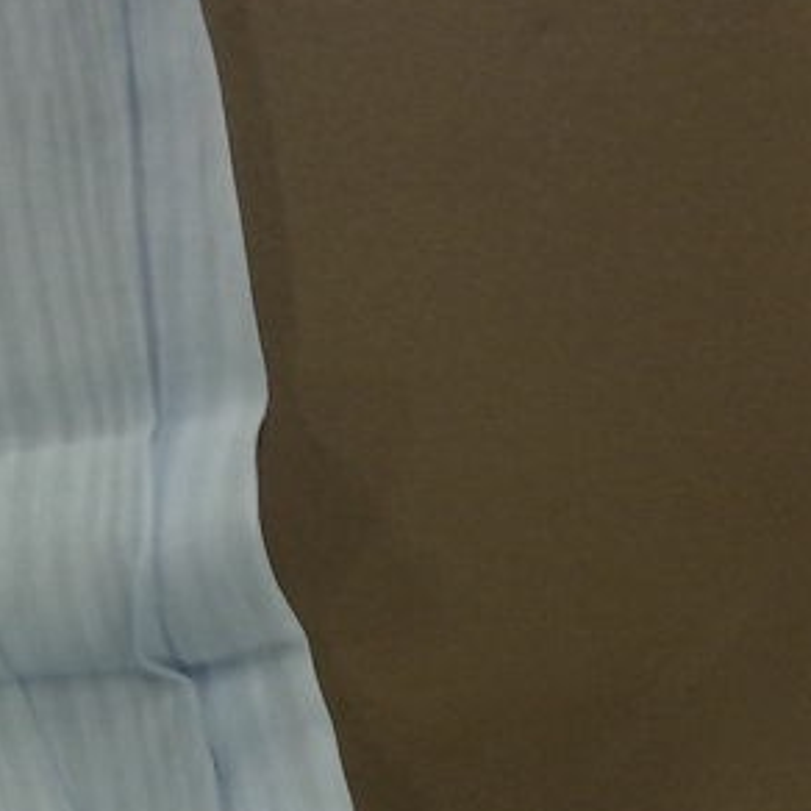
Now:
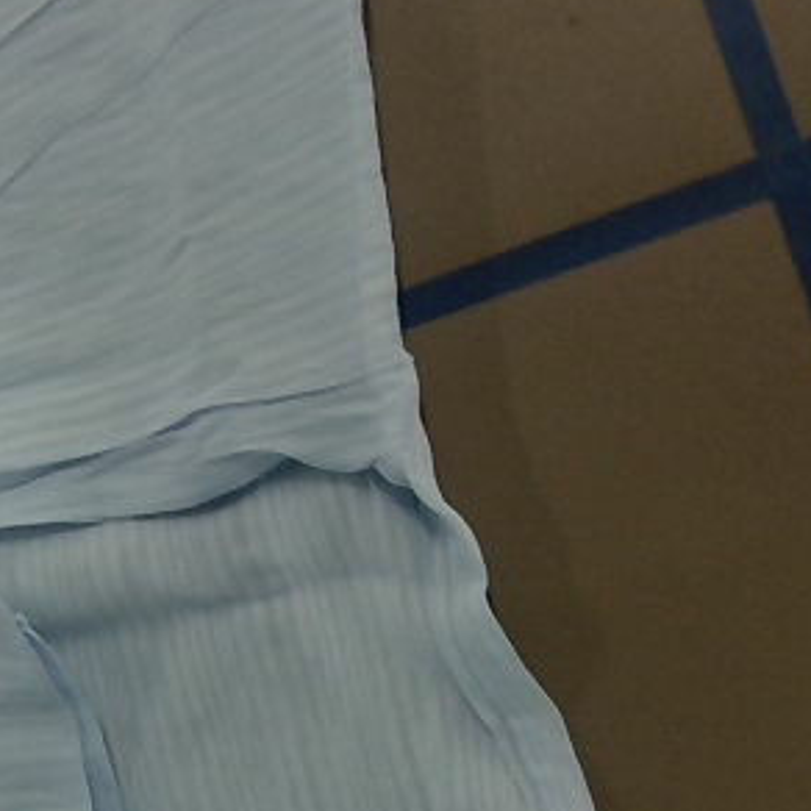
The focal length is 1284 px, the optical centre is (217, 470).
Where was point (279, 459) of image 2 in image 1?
out of view
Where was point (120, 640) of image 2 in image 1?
out of view
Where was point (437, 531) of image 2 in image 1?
out of view
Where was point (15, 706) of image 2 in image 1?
out of view
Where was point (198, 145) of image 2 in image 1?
out of view
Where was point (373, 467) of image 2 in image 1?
out of view
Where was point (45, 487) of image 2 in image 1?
out of view
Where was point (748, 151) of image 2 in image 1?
out of view
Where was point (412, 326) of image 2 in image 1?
out of view
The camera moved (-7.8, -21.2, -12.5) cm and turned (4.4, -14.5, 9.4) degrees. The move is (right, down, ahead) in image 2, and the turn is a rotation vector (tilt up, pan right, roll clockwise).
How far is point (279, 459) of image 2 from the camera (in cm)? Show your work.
In image 1: out of view, so can't triangulate
Depth ≈ 32.7 cm
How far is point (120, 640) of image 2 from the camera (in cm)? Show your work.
In image 1: out of view, so can't triangulate
Depth ≈ 34.7 cm
